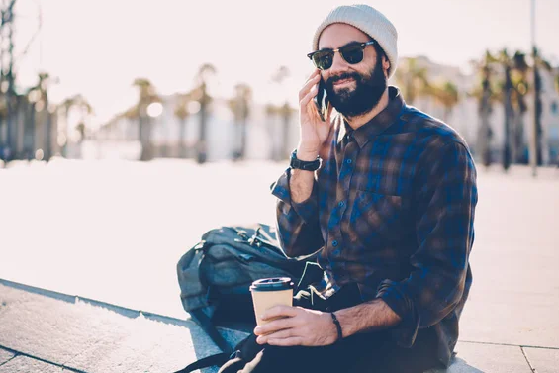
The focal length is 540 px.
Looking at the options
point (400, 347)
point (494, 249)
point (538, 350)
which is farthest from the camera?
point (494, 249)

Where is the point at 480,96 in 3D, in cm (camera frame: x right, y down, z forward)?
(1981, -888, 5305)

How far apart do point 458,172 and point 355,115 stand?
1.91 ft

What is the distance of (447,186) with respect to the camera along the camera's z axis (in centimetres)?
205

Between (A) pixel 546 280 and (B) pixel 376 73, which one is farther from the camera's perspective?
(A) pixel 546 280

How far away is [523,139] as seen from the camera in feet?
229

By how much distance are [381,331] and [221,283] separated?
1.74 meters

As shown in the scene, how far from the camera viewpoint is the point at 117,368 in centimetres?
301

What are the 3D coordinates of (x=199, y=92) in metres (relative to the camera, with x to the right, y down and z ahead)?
(-8.76, -10.28, 58.90)

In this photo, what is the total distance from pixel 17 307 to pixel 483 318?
354 cm

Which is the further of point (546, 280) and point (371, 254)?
point (546, 280)

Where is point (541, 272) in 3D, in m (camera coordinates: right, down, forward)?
(2.88, 0.95, 5.92)

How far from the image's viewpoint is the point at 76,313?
3.95 meters

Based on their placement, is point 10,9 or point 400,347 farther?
point 10,9

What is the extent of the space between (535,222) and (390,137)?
9.53m

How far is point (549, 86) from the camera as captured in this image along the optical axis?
2746 inches

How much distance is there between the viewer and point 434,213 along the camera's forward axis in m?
2.07

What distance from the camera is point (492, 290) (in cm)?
503

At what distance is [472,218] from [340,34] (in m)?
0.97

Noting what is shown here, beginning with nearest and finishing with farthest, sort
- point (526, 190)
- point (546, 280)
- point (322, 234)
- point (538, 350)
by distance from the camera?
point (322, 234) < point (538, 350) < point (546, 280) < point (526, 190)

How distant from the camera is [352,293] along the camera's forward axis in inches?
90.4

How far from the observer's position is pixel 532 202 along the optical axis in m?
15.1

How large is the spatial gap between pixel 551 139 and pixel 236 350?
74.2 meters
